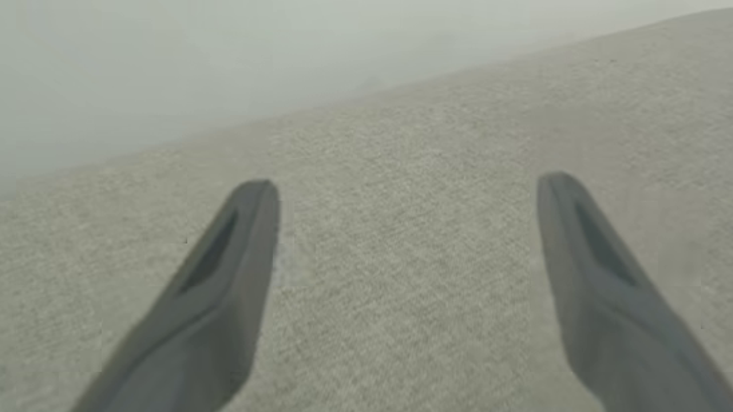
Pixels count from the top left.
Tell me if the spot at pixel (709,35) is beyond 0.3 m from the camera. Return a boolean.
true
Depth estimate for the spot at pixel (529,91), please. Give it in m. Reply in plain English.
Close to 0.318 m.
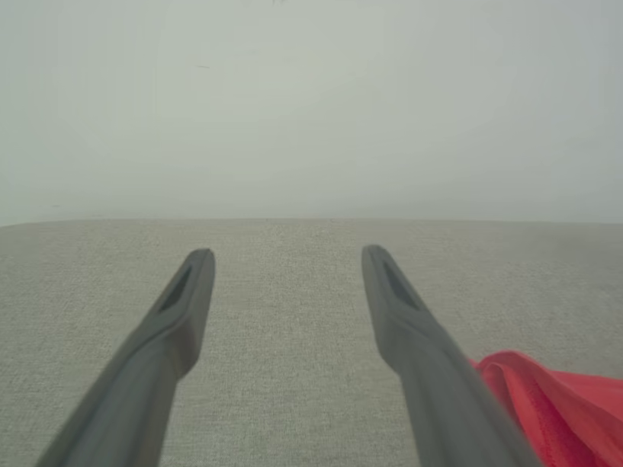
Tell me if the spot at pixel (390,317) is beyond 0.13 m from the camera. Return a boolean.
false
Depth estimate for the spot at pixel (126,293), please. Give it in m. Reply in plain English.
Close to 0.330 m.
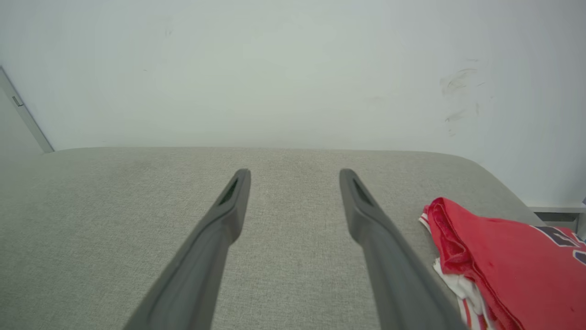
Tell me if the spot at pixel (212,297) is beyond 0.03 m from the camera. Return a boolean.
true
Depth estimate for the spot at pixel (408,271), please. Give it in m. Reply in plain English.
Close to 0.062 m.
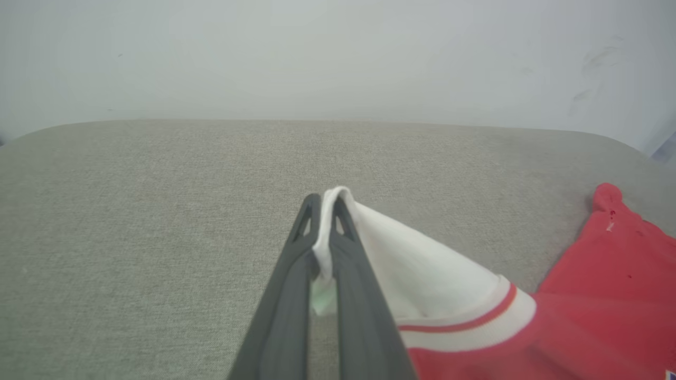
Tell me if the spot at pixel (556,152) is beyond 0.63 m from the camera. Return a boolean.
false
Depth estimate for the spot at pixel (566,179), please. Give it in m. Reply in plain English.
Close to 0.332 m.
